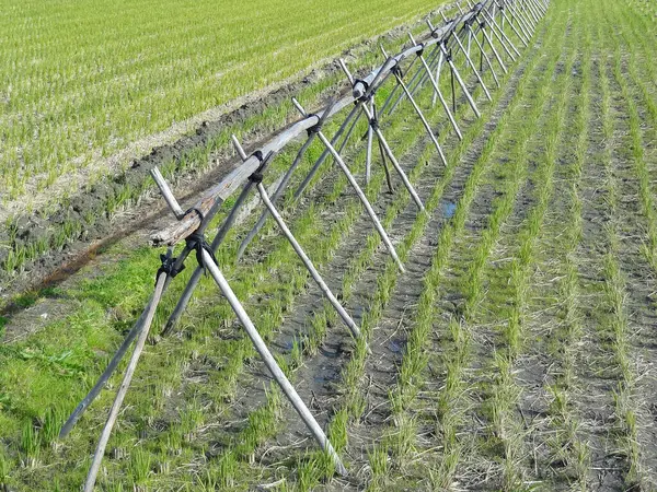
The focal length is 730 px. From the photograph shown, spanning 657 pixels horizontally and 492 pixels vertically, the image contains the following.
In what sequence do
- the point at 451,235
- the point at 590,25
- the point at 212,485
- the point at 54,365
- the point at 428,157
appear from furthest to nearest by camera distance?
the point at 590,25, the point at 428,157, the point at 451,235, the point at 54,365, the point at 212,485

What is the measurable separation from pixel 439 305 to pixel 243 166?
5.81ft

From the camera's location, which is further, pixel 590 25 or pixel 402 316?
pixel 590 25

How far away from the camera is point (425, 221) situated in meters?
6.61

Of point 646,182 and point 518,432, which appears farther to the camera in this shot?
point 646,182

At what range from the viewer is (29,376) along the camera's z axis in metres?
4.15

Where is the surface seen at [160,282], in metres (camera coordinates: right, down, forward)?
(-0.80, 0.17, 3.50)

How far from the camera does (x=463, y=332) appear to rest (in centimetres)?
474

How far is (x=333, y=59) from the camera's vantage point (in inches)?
549

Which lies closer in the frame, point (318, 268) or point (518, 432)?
point (518, 432)

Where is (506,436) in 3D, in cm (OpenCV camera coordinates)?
(92, 99, 379)

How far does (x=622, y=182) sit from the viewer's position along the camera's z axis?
24.7 feet

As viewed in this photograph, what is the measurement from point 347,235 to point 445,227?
0.84 meters

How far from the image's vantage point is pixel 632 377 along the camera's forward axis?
4.25 m

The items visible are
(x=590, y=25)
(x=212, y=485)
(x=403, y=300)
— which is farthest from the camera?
(x=590, y=25)

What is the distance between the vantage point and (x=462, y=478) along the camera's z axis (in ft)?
11.6

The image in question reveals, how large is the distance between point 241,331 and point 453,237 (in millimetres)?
2251

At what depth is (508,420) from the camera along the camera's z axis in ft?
12.9

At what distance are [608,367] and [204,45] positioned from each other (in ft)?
39.7

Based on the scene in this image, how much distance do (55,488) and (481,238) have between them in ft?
13.2

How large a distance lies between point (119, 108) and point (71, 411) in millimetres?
6754

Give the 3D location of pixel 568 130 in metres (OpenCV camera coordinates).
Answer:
(3.06, -1.47, 9.34)

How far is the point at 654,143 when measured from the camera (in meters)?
8.84
